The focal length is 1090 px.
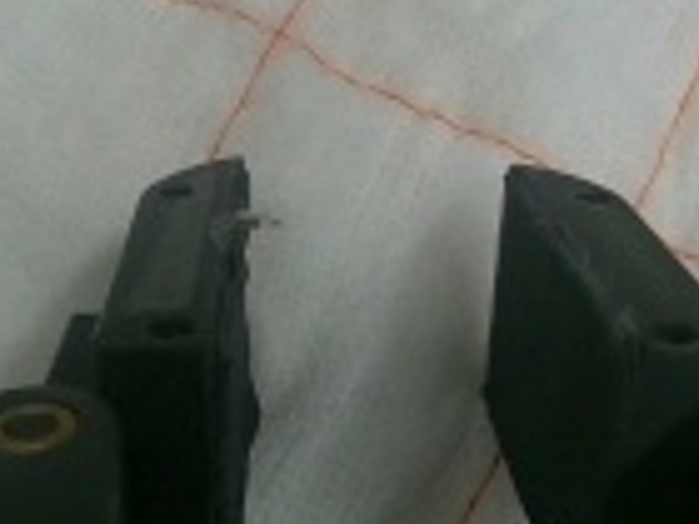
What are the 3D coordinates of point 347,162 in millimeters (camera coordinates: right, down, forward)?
(-1, -11, 121)

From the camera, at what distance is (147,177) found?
11.8 cm

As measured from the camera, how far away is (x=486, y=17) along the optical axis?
5.13 inches

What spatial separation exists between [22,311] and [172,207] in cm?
3.1

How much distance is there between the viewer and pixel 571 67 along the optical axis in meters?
0.129

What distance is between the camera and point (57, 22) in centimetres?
12.4

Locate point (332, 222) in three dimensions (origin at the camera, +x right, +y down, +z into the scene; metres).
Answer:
(-0.002, -0.004, 0.118)

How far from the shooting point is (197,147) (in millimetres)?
120

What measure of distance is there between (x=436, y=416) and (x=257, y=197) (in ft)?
0.108

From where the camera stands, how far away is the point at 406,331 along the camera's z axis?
10.7cm

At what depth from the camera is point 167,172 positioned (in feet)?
0.388

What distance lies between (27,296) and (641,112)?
0.073 metres

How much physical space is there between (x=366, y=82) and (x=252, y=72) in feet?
0.044

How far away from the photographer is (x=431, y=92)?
12.6 cm

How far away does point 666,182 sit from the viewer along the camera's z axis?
0.410 feet

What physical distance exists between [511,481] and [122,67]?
63mm

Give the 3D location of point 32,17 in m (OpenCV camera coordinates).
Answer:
(-0.037, -0.029, 0.123)
